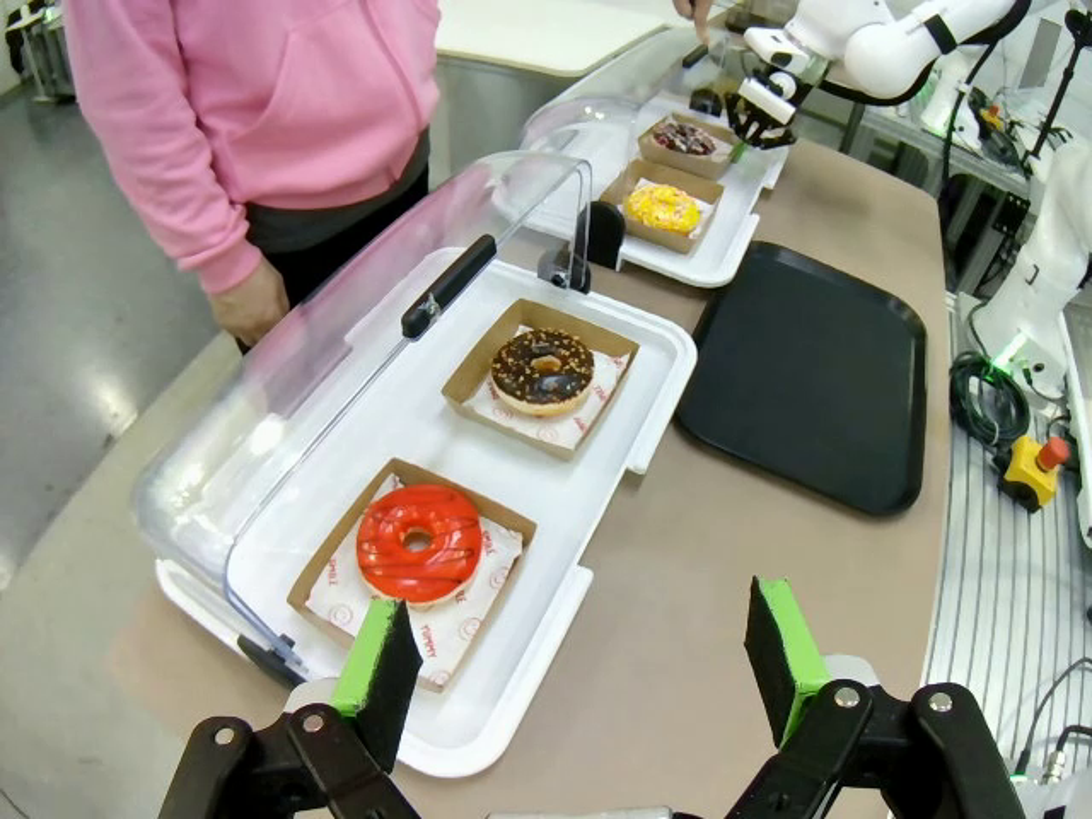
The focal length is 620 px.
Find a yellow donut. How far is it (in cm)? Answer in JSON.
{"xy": [657, 205], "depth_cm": 71.5}
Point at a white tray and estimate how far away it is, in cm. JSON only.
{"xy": [461, 729], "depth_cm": 37.7}
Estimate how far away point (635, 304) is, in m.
0.653
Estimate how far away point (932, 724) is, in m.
0.080
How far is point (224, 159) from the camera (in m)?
0.542
